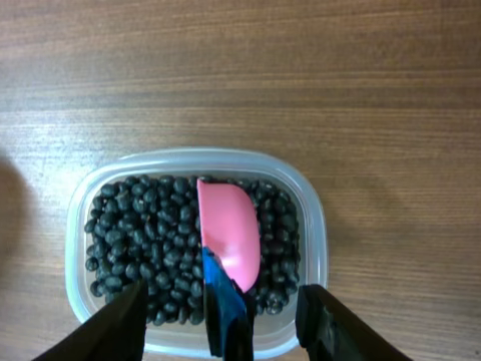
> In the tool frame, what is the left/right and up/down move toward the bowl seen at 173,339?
Left: 32 millimetres; down: 97 millimetres.
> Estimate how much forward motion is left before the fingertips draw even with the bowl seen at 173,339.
65 millimetres.
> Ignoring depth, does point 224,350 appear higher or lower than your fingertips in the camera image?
Lower.
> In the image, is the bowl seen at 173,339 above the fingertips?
No.
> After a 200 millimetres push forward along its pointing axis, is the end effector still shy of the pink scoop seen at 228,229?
No.
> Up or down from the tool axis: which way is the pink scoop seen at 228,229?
Down.
